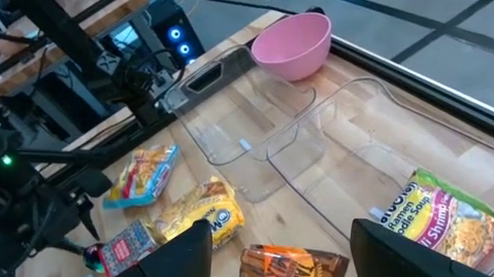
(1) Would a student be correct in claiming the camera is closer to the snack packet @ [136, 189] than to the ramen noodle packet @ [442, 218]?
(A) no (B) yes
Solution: (A)
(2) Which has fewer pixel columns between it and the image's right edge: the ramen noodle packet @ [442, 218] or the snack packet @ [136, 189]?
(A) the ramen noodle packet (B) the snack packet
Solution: (A)
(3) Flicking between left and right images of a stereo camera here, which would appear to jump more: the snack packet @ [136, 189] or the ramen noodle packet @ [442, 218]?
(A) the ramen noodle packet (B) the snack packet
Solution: (A)
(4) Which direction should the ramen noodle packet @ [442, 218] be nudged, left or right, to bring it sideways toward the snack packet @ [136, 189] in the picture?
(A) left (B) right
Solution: (A)
